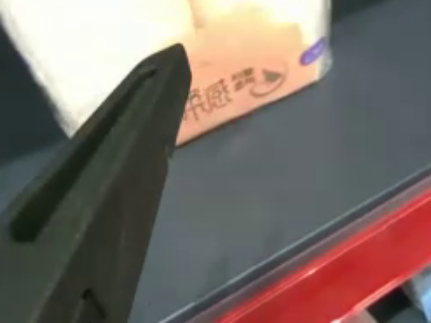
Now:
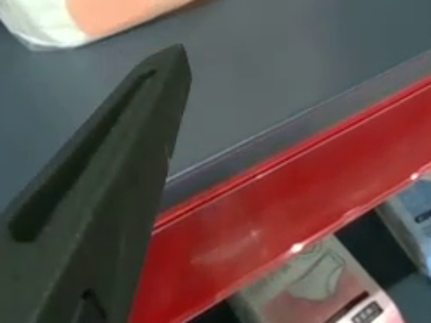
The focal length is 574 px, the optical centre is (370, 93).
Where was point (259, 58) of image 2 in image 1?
[284, 177]
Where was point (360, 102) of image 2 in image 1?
[366, 220]
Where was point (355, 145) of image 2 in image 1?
[362, 254]
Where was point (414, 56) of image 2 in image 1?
[410, 178]
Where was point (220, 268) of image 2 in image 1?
out of view
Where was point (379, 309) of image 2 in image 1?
out of view
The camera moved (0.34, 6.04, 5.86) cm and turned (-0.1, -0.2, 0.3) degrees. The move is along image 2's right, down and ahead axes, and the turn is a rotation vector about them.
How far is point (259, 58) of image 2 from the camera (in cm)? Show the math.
Same point in image 1: (284, 177)
Lens distortion: small
Corrected for the turn = (284, 177) rotated by (0.1, 0.2, -0.3) degrees = (287, 176)
Shift in y = 176 - 58 = 118 px
Pixels from centre = 176 - 93 = 83 px
Depth = (focal length * move down - pixels from centre * move ahead) / shift = (574 * 6.04 - 83 * 5.86) / 118 = (3466.96 - 486.38) / 118 = 2980.58 / 118 = 25.3 cm
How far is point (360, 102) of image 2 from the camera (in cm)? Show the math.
Same point in image 1: (366, 220)
Lens distortion: small
Corrected for the turn = (366, 220) rotated by (0.1, 0.2, -0.3) degrees = (369, 219)
Shift in y = 219 - 102 = 117 px
Pixels from centre = 219 - 93 = 126 px
Depth = (focal length * move down - pixels from centre * move ahead) / shift = (574 * 6.04 - 126 * 5.86) / 117 = (3466.96 - 738.36) / 117 = 2728.6 / 117 = 23.3 cm
